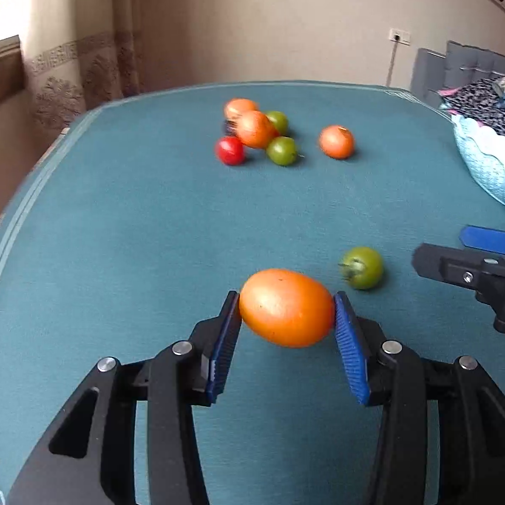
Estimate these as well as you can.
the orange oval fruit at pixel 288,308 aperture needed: 43 mm
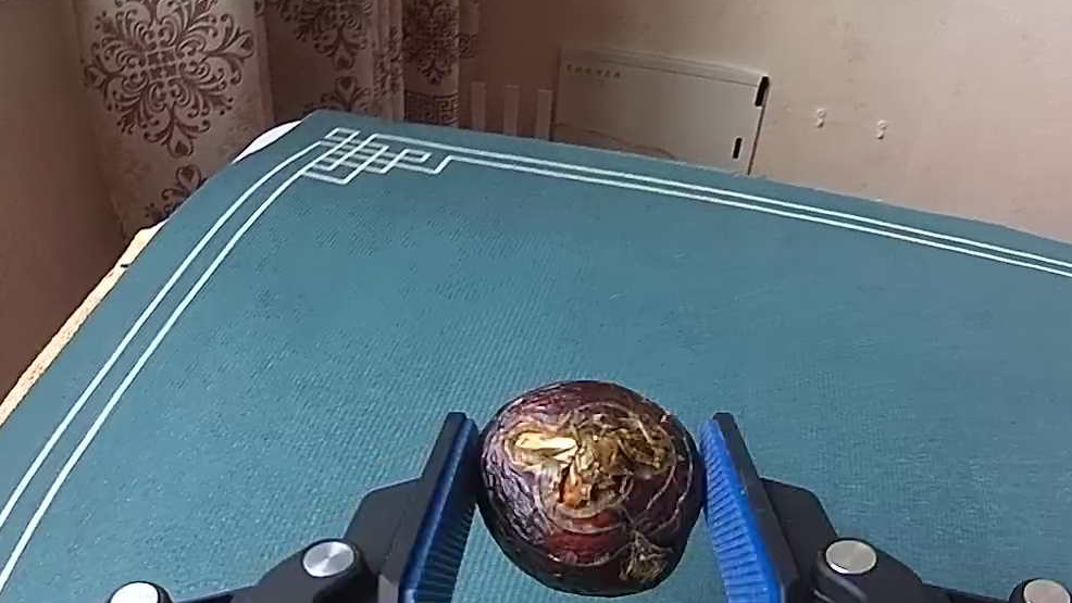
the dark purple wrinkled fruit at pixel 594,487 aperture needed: 37 mm
